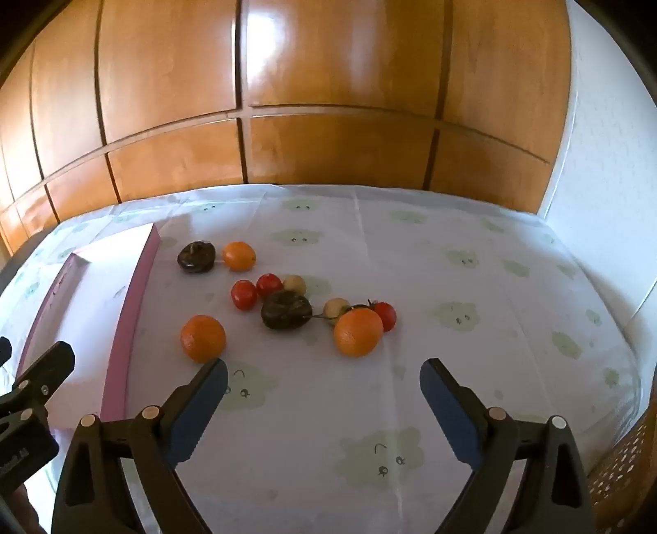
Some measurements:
The range from the camera to the point at (320, 205) is 15.8 in.
The range from the camera to the point at (460, 352) is 8.4 in.
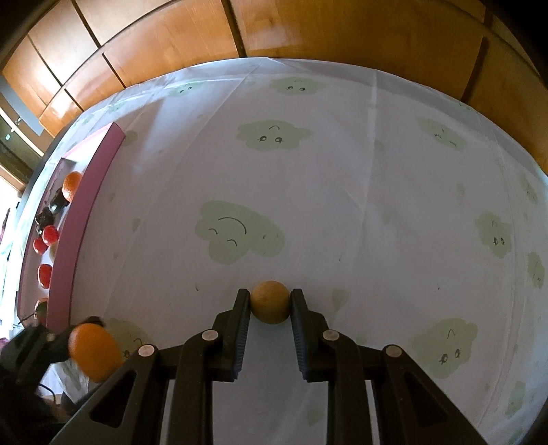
The range from the camera to the point at (181, 280) is 5.3 in.
The range from the camera to the point at (137, 315) is 5.1 in.
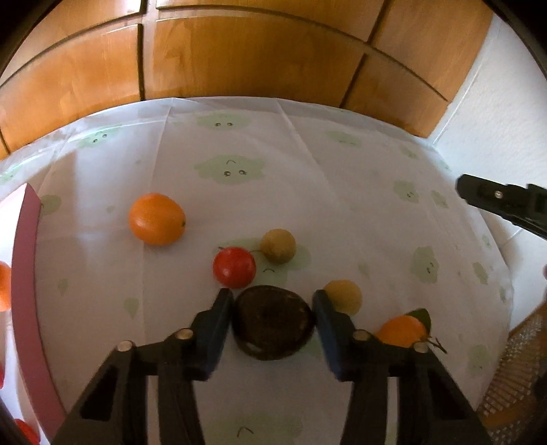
The range from the camera to the point at (429, 132) is 17.8 in.
The range from the camera to the point at (115, 239) is 4.8 in.
